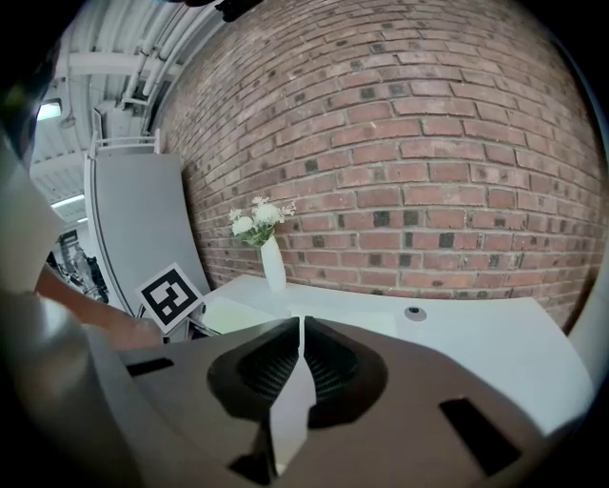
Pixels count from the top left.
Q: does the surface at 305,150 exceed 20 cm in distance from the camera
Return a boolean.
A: True
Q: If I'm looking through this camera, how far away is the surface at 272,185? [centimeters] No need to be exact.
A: About 47 cm.
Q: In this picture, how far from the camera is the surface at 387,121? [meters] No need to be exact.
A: About 0.26 m.
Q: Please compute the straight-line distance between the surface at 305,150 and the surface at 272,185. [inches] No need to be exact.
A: About 6 in.
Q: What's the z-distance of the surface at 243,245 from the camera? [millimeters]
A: About 633 mm.
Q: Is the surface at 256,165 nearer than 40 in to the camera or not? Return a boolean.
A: True
